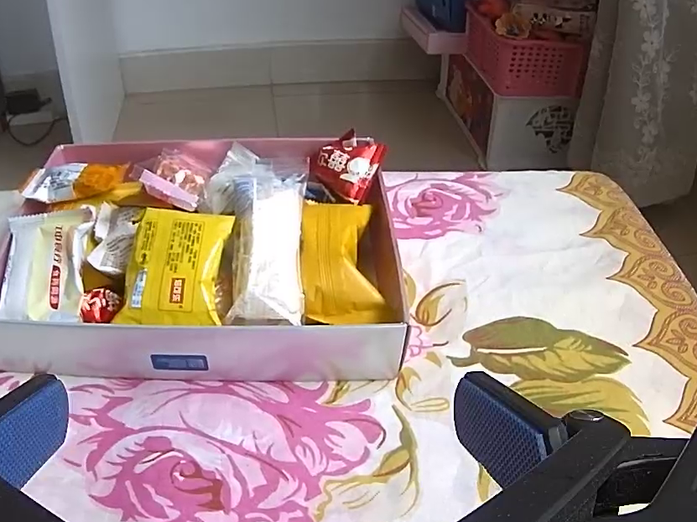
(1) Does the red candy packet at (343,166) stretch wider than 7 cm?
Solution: no
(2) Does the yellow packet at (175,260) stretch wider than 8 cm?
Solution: no
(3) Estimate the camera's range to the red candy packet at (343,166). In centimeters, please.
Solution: 43.2 cm
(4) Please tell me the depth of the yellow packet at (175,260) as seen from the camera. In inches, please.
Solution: 13.7 in
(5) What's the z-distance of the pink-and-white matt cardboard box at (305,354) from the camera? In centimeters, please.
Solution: 33.4 cm
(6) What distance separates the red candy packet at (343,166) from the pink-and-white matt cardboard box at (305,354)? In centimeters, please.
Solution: 15.2 cm
